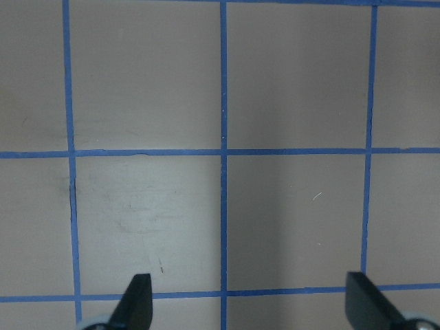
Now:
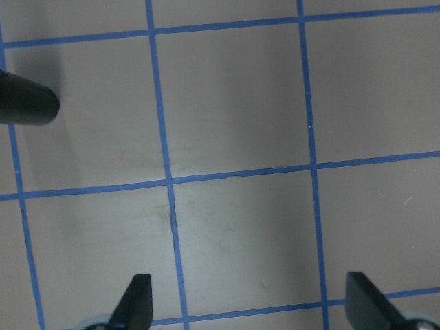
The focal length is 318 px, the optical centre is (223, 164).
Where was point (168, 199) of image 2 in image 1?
[68, 171]
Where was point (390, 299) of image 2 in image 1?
[292, 294]
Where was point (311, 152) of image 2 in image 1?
[223, 137]
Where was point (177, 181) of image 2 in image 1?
[80, 153]
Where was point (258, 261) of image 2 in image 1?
[158, 244]
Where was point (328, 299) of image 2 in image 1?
[228, 289]
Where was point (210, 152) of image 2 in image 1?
[117, 127]
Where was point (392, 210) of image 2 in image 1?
[300, 204]
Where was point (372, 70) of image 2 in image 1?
[291, 60]
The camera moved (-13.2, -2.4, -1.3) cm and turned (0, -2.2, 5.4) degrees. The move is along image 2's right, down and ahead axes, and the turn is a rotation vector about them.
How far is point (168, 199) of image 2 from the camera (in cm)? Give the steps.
In image 1: (68, 171)
Lens distortion: small
With the camera's turn undone = (68, 171) rotated by (0, 2.2, -5.4) degrees = (84, 185)
Disparity in x = 84 − 168 = -84 px
Pixels from centre = 84 − 223 = -139 px
Depth = (focal length × move right − pixels from centre × move ahead) / disparity = (318 × (-13.2) − (-139) × (-1.3)) / (-84) = (-4197.6 − 180.7) / (-84) = -4378.3 / (-84) = 52.1 cm
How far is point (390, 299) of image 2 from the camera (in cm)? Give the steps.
In image 1: (292, 294)
Lens distortion: small
With the camera's turn undone = (292, 294) rotated by (0, 2.2, -5.4) degrees = (317, 288)
Disparity in x = 317 − 390 = -73 px
Pixels from centre = 317 − 223 = 94 px
Depth = (focal length × move right − pixels from centre × move ahead) / disparity = (318 × (-13.2) − 94 × (-1.3)) / (-73) = (-4197.6 − (-122.2)) / (-73) = -4075.4 / (-73) = 55.8 cm
